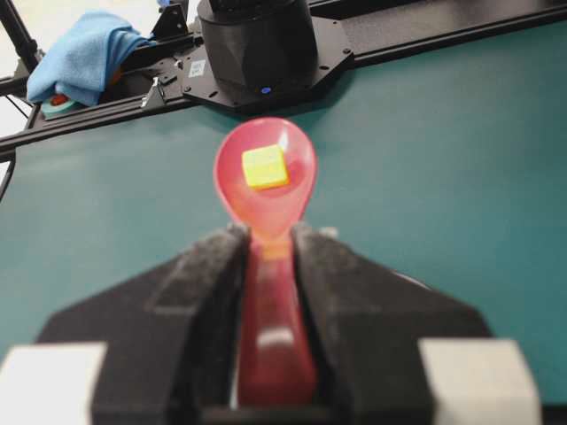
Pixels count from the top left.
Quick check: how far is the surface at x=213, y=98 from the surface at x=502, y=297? That's roughly 39.9 cm.
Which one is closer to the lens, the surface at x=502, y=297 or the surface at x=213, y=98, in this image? The closer one is the surface at x=502, y=297.
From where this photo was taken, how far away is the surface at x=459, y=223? 47.7 cm.
